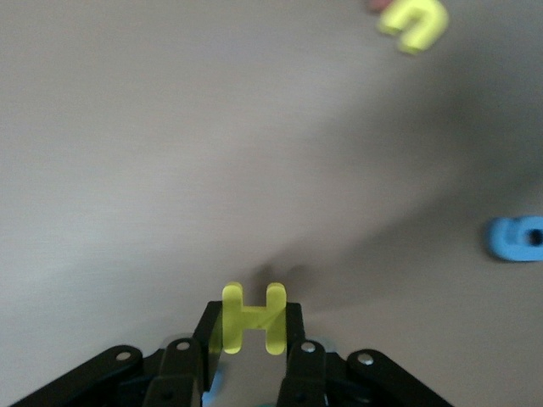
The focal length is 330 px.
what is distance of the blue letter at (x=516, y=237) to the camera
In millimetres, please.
~171 millimetres.
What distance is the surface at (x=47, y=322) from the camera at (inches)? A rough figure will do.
~7 inches.
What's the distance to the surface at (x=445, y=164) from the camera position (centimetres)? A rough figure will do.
~18 centimetres.
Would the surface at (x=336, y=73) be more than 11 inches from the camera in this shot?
No.
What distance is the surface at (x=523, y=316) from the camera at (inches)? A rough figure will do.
~7 inches.
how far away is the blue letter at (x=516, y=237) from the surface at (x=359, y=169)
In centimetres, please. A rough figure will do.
~9 centimetres.
